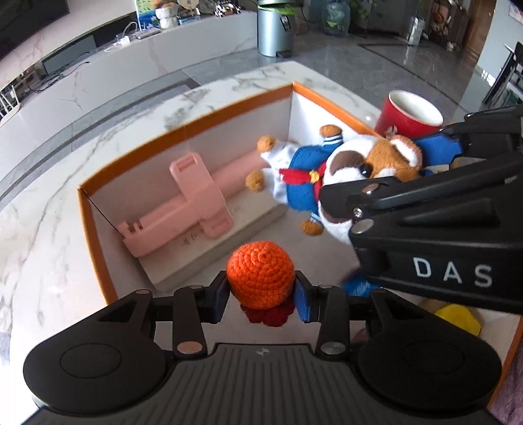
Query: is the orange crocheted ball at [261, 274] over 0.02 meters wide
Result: yes
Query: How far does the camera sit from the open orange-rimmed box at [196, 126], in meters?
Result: About 0.186 meters from the camera.
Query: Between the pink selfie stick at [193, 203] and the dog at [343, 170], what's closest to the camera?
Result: Looks like the dog.
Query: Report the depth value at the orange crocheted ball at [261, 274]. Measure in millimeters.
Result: I'd say 125 millimeters.
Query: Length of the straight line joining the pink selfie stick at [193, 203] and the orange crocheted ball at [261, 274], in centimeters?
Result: 9.9 centimeters
